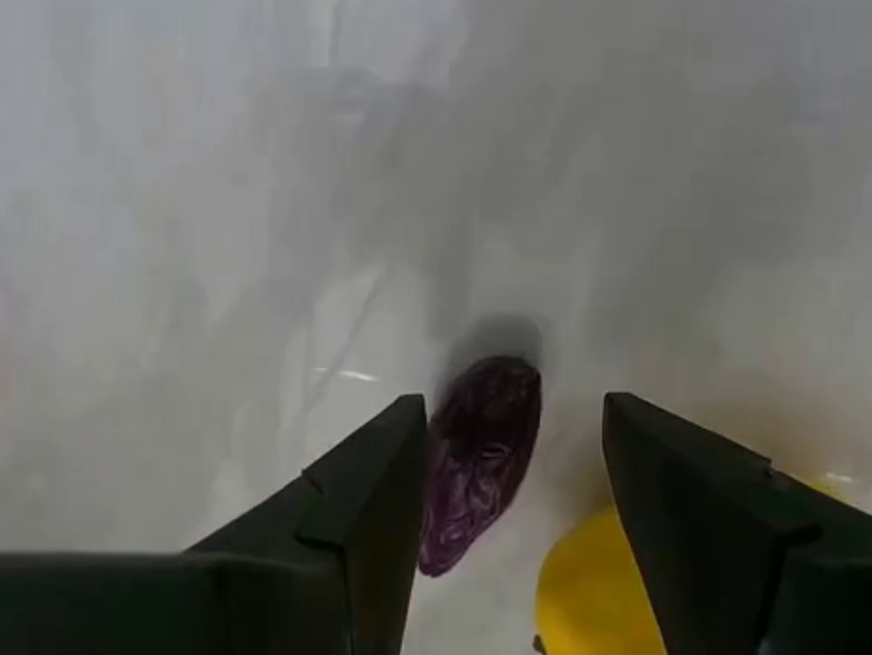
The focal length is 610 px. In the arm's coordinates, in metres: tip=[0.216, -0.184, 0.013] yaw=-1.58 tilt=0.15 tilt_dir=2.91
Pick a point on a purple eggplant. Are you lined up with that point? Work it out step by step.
Purple eggplant: pixel (489, 412)
Spot straight below the gripper: (509, 411)
Error right in the image ≈ -0.004 m
Error up in the image ≈ -0.001 m
Image right, in the arm's axes = (cos(yaw), sin(yaw)) = (cos(-1.58), sin(-1.58)) = (-0.009, -1.000)
Image up, in the arm's axes = (-sin(yaw), cos(yaw)) = (1.000, -0.009)
Move = error right · image right + error up · image up = -0.004 · (-0.009, -1.000) + (-0.001) · (1.000, -0.009) = (-0.001, 0.004) m
New position = tip + move = (0.216, -0.184) + (-0.001, 0.004) = (0.215, -0.180) m
Distance to move = √((-0.001)² + 0.004²) = 0.004 m
Lined up (within 0.02 m)? 0.004 < 0.02, so yes
